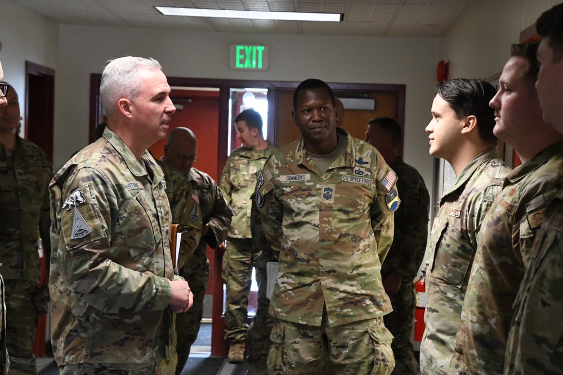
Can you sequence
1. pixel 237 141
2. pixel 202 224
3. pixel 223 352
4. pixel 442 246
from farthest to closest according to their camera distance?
pixel 237 141, pixel 223 352, pixel 202 224, pixel 442 246

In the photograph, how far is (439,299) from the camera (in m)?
1.79

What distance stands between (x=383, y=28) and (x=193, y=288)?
2.73m

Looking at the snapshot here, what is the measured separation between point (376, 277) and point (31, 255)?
205 centimetres

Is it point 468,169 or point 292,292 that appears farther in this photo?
point 292,292

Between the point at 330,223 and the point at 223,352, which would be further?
the point at 223,352

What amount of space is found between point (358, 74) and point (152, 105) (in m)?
3.49

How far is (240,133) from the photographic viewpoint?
4.68m

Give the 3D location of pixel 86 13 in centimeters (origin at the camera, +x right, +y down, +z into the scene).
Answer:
(-161, -143, 454)

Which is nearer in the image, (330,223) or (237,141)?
(330,223)

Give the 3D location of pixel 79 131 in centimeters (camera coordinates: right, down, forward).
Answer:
(-187, -52, 508)

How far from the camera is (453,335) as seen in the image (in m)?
1.74

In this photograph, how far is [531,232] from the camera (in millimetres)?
1092

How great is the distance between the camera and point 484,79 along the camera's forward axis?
133 inches

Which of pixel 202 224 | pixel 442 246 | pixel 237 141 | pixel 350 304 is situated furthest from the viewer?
pixel 237 141

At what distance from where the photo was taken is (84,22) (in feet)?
16.1

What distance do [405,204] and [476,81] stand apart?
1419 millimetres

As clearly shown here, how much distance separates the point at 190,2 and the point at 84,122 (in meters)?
1.72

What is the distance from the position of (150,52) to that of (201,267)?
94.3 inches

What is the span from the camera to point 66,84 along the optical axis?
199 inches

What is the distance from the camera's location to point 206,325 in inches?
213

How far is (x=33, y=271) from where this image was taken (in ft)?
10.5

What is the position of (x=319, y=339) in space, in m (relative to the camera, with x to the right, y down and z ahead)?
(0.16, 0.64, 2.32)
